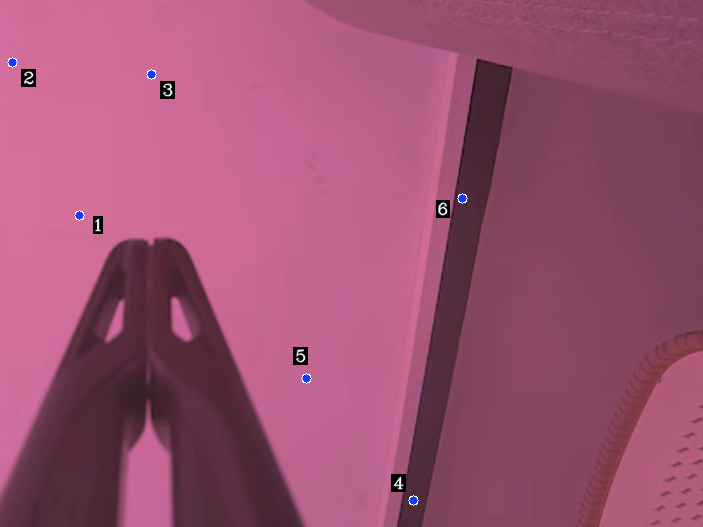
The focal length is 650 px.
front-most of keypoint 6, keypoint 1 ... keypoint 1
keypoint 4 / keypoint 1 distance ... 636 mm
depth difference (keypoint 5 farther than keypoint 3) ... 240 mm
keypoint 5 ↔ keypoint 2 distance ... 510 mm
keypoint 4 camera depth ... 961 mm
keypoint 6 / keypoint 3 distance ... 378 mm
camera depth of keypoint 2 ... 520 mm
